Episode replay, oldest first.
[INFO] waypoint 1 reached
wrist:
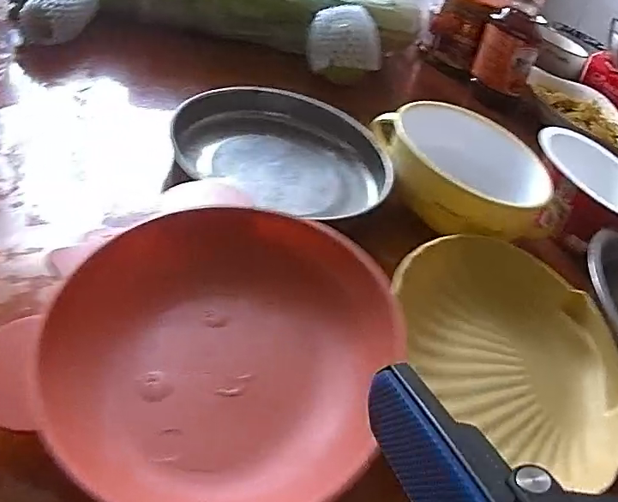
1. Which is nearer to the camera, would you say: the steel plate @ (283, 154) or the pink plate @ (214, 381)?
the pink plate
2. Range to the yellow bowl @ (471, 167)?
Approximately 367mm.
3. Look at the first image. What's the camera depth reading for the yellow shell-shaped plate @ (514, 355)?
Close to 261mm.
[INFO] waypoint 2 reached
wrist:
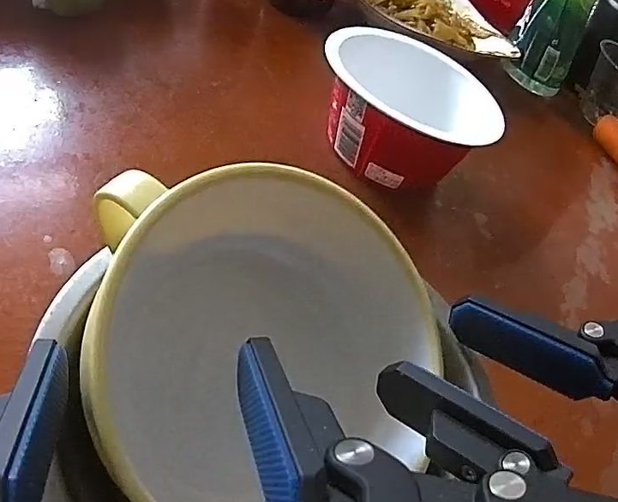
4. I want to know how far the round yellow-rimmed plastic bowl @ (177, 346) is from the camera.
136mm from the camera.
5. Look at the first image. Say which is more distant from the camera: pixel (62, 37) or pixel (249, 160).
It would be pixel (62, 37).
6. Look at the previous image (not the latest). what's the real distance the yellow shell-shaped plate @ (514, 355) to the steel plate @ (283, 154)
Somewhere around 192mm.
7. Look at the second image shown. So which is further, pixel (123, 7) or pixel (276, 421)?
That would be pixel (123, 7).
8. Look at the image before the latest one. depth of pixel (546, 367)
261mm from the camera.
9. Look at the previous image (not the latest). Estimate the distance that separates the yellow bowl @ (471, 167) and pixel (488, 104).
~196mm
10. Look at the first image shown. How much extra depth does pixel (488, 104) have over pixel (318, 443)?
Roughly 336mm.
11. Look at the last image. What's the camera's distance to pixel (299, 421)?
Somewhere near 96mm.
